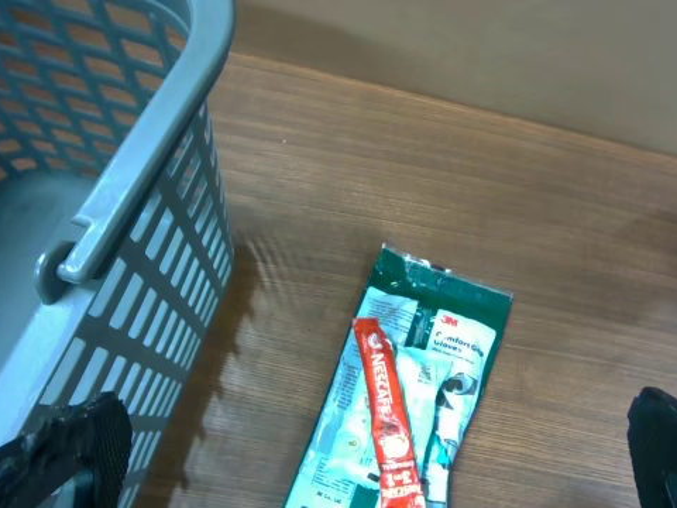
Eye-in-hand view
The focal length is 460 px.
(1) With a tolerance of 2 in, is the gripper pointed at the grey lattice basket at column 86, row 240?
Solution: Nope.
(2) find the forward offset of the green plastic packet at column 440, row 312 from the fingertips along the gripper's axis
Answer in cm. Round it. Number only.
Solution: 29
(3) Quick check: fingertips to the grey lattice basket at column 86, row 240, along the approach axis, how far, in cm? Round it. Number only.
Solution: 7
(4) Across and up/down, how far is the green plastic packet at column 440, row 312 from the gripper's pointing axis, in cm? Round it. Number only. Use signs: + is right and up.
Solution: (+5, -17)
